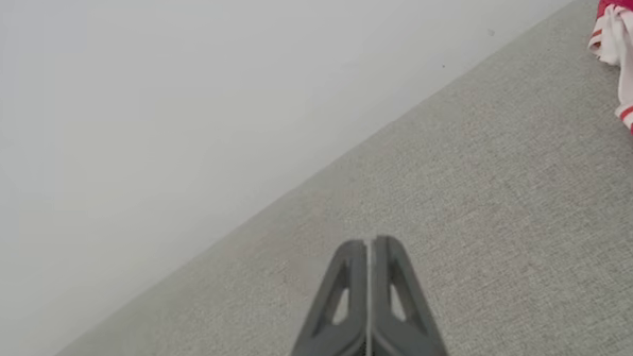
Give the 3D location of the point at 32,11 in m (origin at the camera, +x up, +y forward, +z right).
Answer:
(0.181, 0.580, -0.304)

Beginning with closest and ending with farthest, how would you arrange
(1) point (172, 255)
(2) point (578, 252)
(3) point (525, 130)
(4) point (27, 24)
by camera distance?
(2) point (578, 252) → (3) point (525, 130) → (4) point (27, 24) → (1) point (172, 255)

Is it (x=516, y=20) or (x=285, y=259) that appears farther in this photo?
(x=516, y=20)

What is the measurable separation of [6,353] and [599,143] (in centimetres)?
86.9

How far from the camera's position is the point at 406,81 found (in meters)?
0.638

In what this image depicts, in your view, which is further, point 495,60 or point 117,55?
point 117,55

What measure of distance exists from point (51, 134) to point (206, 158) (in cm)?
18.3

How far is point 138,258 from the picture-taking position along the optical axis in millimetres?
743

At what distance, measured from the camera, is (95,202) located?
2.297 ft

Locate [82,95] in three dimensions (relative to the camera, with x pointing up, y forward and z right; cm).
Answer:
(9.8, 63.0, -27.1)

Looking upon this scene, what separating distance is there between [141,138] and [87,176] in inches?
3.54

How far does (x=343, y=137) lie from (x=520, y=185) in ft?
1.318

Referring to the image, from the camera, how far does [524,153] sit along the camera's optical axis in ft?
0.968

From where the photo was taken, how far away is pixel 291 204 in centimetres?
45.3

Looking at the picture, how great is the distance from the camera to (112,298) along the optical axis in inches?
30.31

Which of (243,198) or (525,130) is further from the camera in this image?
(243,198)

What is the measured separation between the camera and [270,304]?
0.354 meters

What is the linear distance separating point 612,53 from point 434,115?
0.449 feet

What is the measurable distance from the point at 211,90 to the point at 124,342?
0.986ft

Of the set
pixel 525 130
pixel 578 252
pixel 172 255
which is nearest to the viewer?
pixel 578 252

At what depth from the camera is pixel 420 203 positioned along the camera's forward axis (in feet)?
1.073

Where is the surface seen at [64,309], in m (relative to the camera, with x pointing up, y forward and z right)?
(-0.186, 0.781, -0.356)

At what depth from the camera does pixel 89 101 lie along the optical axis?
24.94 inches
